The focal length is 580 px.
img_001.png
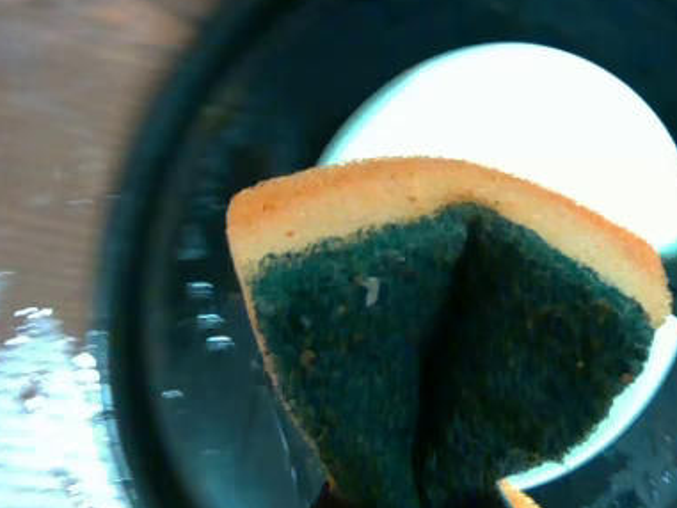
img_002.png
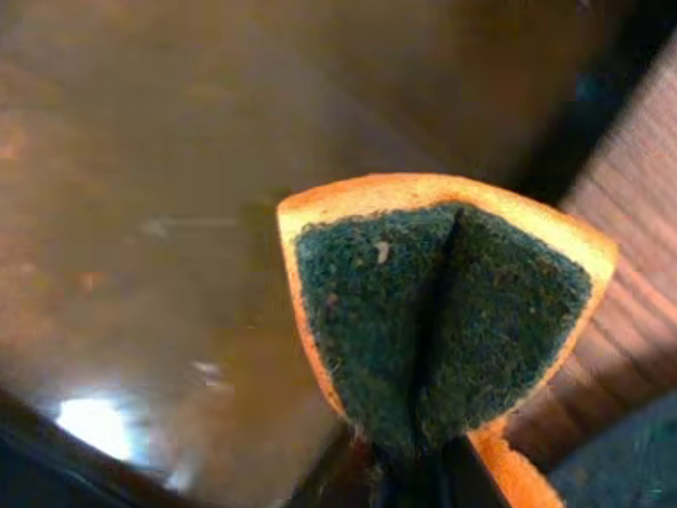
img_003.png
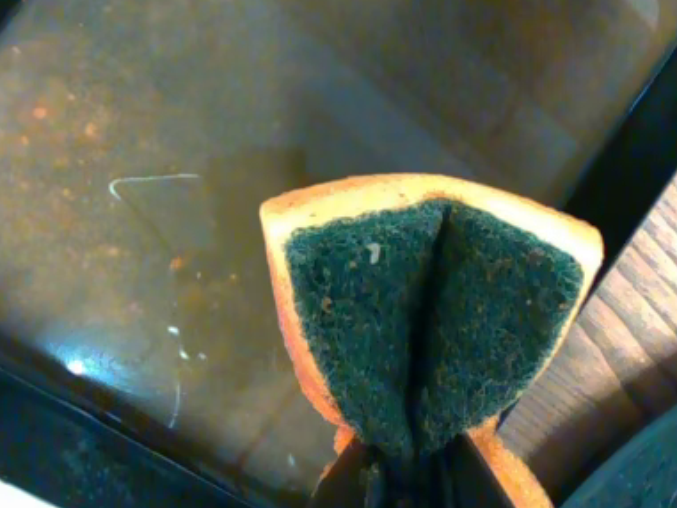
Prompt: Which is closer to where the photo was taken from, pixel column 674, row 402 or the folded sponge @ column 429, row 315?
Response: the folded sponge @ column 429, row 315

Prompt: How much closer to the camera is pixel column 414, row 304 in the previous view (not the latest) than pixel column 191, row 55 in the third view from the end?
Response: 12.6 cm

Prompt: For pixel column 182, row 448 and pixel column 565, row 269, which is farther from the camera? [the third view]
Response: pixel column 182, row 448

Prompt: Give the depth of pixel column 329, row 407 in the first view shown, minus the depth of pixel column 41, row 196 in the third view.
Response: -11.8 cm

